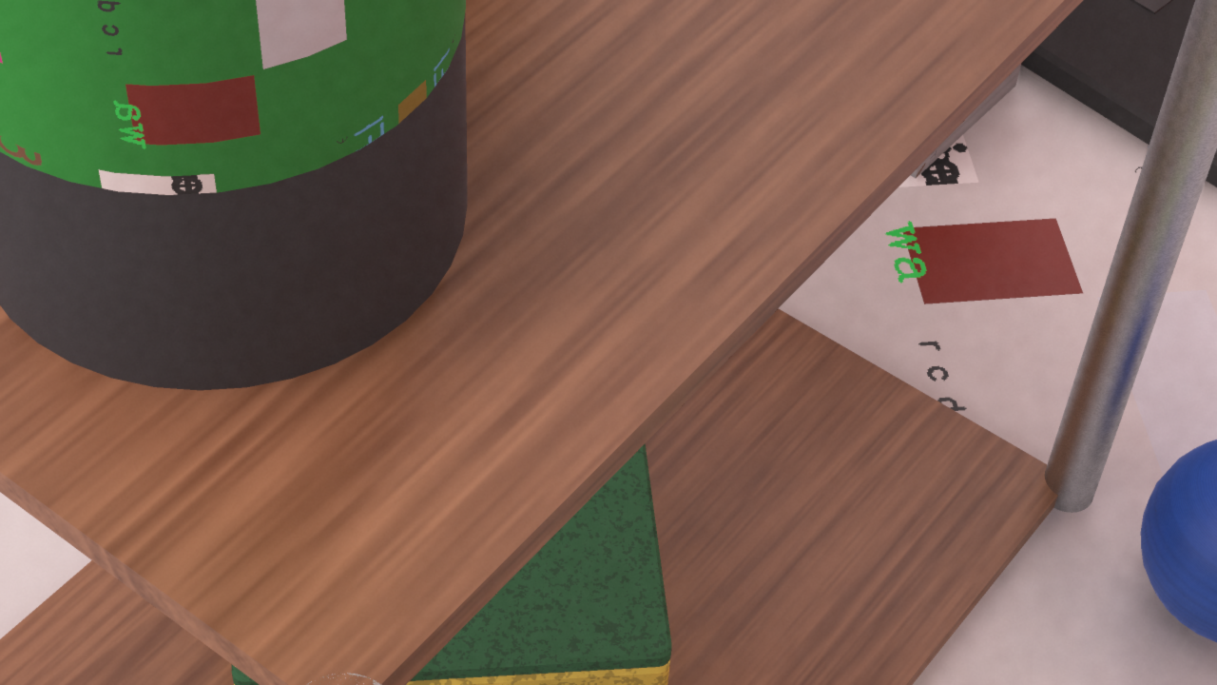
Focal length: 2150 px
By my estimate, the point at column 707, row 475 is 60.8cm from the camera.
By my estimate, the point at column 795, row 672 is 56.6cm from the camera.
By my estimate, the point at column 524, row 30 is 36.4cm from the camera.
By my estimate, the point at column 376, row 120 is 28.6cm from the camera.
By my estimate, the point at column 838, row 134 is 35.1cm from the camera.
By my estimate, the point at column 1045, row 70 is 72.7cm from the camera.
Relative to the camera, the point at column 888, row 380 sits at a depth of 63.4cm.
Going straight from the point at column 376, row 120 to the point at column 795, row 672 covers 31.4cm.
